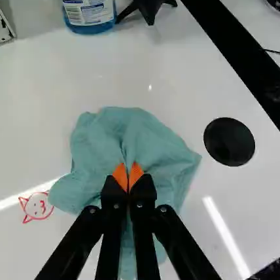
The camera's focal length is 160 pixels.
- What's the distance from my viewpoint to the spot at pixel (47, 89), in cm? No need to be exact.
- I'd say 29 centimeters.
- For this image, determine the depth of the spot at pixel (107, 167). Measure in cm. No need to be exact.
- Approximately 20 centimeters.
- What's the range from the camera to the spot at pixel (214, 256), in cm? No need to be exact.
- 23 centimeters or so.
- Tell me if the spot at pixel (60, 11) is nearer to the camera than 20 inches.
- yes
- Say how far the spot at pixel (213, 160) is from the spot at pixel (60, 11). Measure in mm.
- Just about 464 millimeters.
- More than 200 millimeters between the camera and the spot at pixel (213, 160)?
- yes
